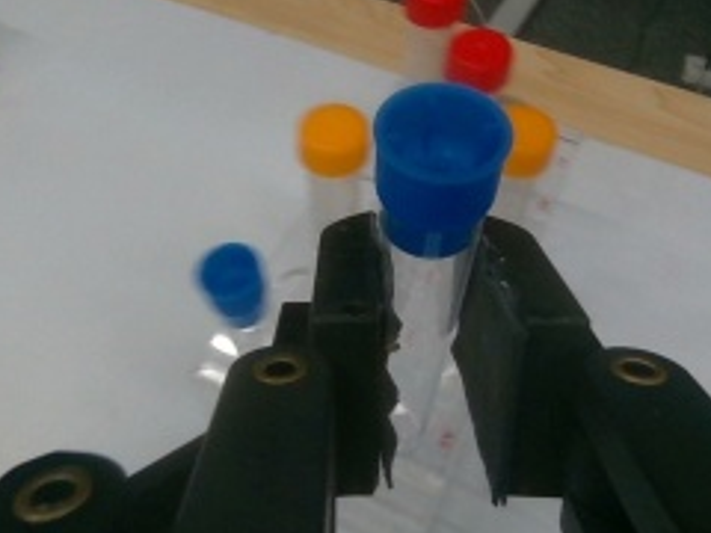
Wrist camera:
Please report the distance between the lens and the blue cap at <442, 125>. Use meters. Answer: ~0.075 m
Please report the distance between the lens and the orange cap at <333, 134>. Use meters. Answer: ~0.180 m
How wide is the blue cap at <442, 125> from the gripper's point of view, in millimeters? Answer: ~14 mm
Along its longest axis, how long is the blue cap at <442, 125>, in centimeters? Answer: ~2.1 cm
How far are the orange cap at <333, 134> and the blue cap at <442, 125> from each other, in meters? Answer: ~0.107 m
